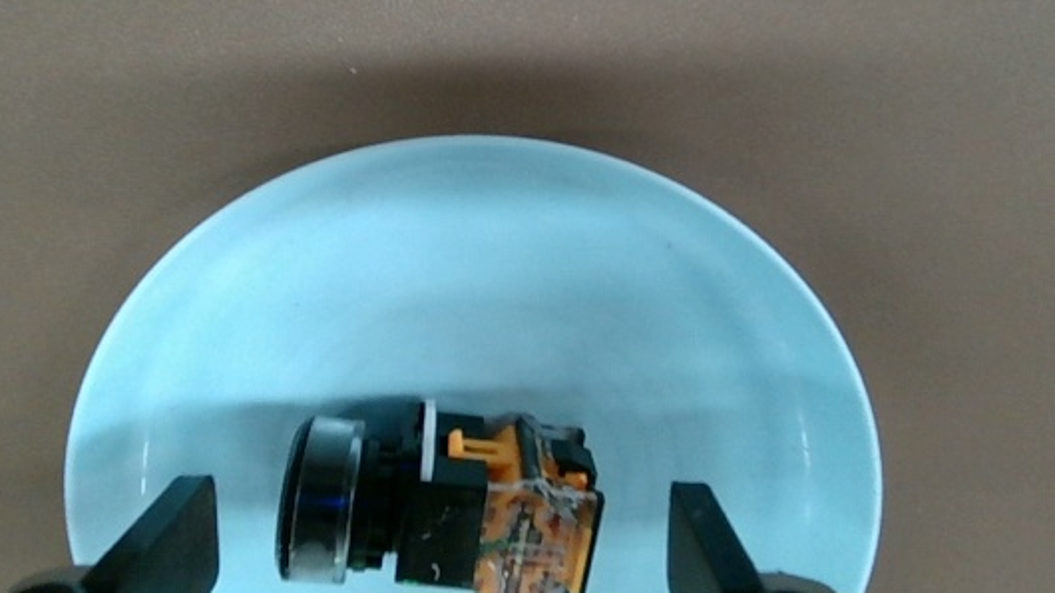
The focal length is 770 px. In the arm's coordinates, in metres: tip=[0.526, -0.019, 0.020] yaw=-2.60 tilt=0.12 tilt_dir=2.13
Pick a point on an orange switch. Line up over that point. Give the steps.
Orange switch: pixel (446, 520)
Where the gripper would land: (449, 500)
Error right in the picture ~ 0.000 m
Error up in the picture ~ 0.000 m
Picture right, in the arm's axes = (cos(yaw), sin(yaw)) = (cos(-2.60), sin(-2.60)) = (-0.857, -0.516)
Picture up, in the arm's axes = (-sin(yaw), cos(yaw)) = (0.516, -0.857)
Move = error right * picture right + error up * picture up = 0.000 * (-0.857, -0.516) + 0.000 * (0.516, -0.857) = (0.000, 0.000) m
New position = tip + move = (0.526, -0.019) + (0.000, 0.000) = (0.526, -0.019) m
Length of the move = sqrt(0.000**2 + 0.000**2) = 0.000 m
Already lined up (within 0.02 m)? 0.000 < 0.02, so yes
